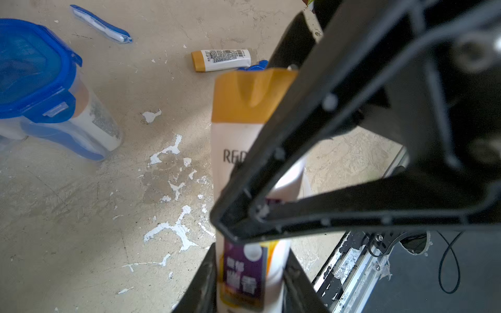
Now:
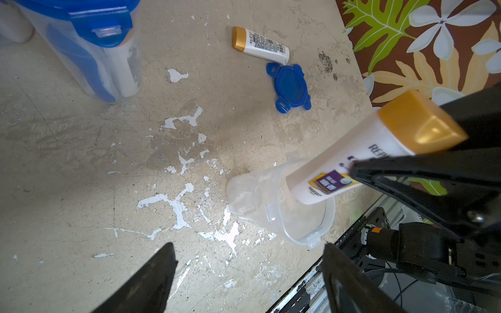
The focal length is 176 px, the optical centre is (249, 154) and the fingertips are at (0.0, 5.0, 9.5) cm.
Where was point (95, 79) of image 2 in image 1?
[77, 146]
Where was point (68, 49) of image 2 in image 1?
[43, 134]
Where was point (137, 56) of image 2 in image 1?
[102, 115]
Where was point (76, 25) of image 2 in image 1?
[29, 116]
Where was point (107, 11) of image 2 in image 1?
[47, 96]
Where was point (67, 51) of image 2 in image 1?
[43, 135]
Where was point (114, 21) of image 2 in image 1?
[58, 100]
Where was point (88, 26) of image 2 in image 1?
[38, 113]
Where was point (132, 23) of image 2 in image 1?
[75, 95]
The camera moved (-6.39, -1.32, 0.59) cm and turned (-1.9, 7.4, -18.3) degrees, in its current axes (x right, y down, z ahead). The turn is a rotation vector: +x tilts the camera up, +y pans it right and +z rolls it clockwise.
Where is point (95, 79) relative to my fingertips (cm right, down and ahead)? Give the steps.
In image 1: (77, 146)
Lens distortion: small
With the camera's turn undone = (77, 146) rotated by (1.9, -7.4, 18.3) degrees = (39, 72)
Shift in x = 39 - 95 = -56 px
Pixels from centre = 39 - 249 = -210 px
Depth = (focal length × move right - pixels from centre × move ahead) / shift = (176 × (-6.39) - (-210) × 0.59) / (-56) = (-1124.64 - (-123.9)) / (-56) = -1000.74 / (-56) = 17.9 cm
Right of the camera ≈ -15.7 cm
Down from the camera ≈ -7.2 cm
From the fingertips = (right, down, depth) - fingertips = (-15.7, -7.2, 17.9) - (0.0, 5.0, 9.5) = (-15.7, -12.2, 8.4) cm
Between the fingers? no
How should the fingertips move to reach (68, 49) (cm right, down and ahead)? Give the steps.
In image 1: (43, 134)
Lens distortion: small
With the camera's turn undone = (43, 134) rotated by (1.9, -7.4, 18.3) degrees = (-1, 43)
Shift in x = -1 - 68 = -69 px
Pixels from centre = -1 - 249 = -250 px
Depth = (focal length × move right - pixels from centre × move ahead) / shift = (176 × (-6.39) - (-250) × 0.59) / (-69) = (-1124.64 - (-147.5)) / (-69) = -977.14 / (-69) = 14.2 cm
Right of the camera ≈ -14.6 cm
Down from the camera ≈ -8.0 cm
From the fingertips = (right, down, depth) - fingertips = (-14.6, -8.0, 14.2) - (0.0, 5.0, 9.5) = (-14.6, -13.0, 4.7) cm
Between the fingers? no
